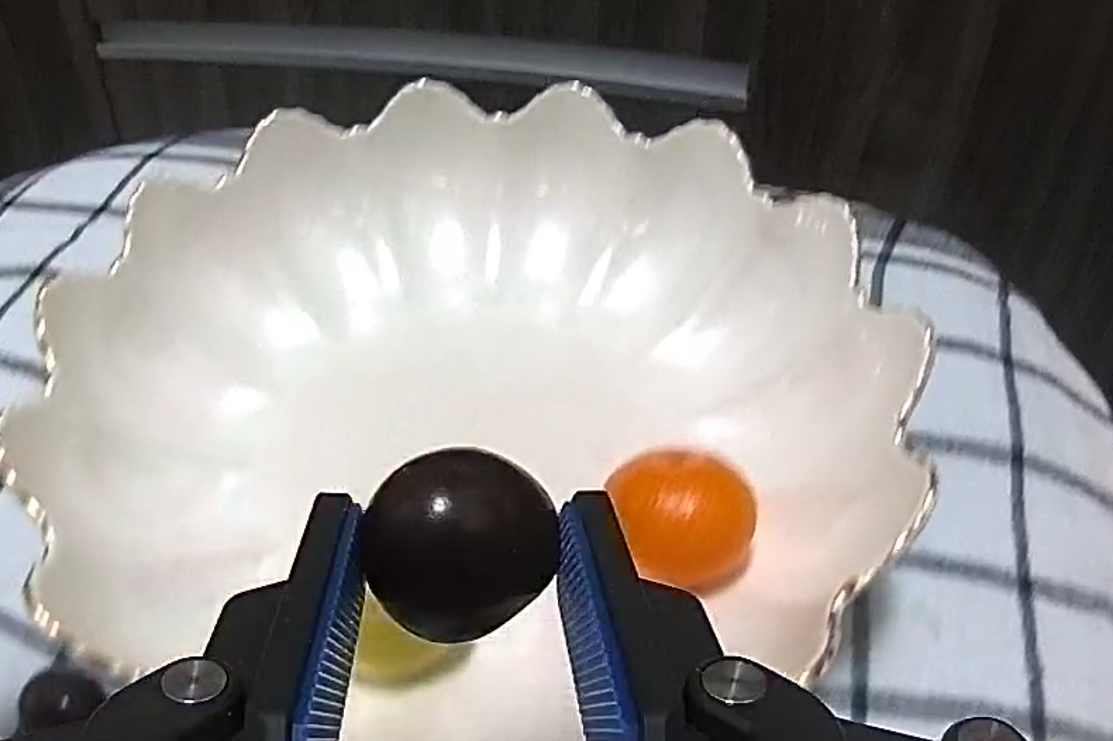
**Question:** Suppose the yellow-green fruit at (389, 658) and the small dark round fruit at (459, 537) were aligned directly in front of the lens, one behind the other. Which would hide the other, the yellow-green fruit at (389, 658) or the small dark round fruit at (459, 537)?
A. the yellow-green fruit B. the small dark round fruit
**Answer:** B

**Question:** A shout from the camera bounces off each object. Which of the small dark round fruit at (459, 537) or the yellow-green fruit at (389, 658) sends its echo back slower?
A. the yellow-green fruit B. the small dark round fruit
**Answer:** A

